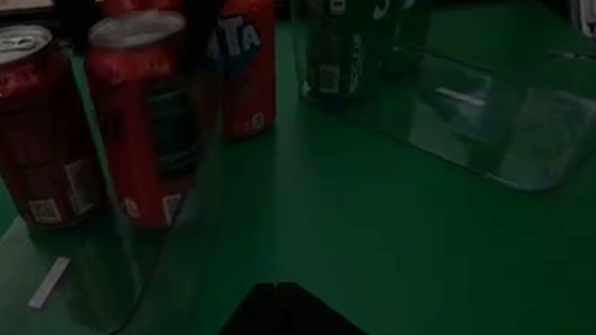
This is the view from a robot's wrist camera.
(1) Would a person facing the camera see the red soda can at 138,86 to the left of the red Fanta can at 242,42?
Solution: No.
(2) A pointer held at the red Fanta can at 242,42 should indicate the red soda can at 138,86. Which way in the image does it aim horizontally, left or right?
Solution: Left.
